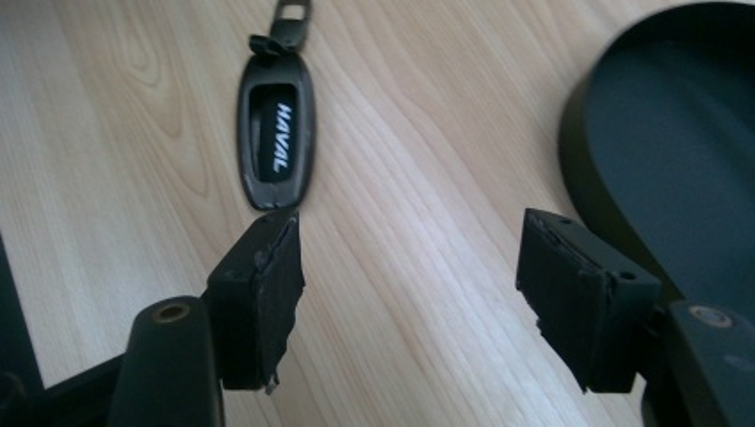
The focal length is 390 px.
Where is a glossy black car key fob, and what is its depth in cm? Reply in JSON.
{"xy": [276, 93], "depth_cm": 20.0}
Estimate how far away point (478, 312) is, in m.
0.19
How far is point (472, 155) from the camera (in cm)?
20.9
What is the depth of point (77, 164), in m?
0.21
